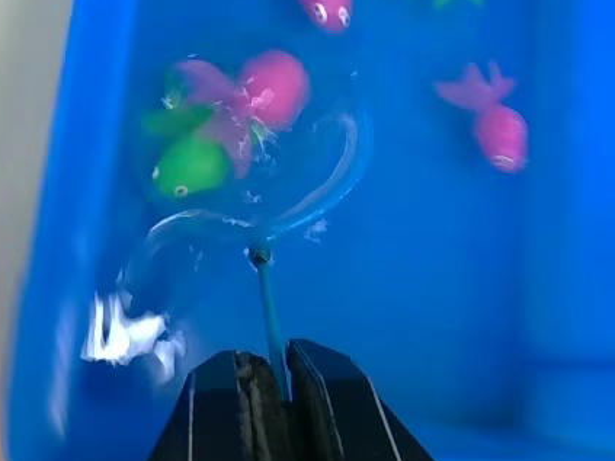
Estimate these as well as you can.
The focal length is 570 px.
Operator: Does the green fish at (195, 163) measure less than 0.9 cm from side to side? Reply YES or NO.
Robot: NO
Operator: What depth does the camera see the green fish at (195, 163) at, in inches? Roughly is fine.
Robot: 6
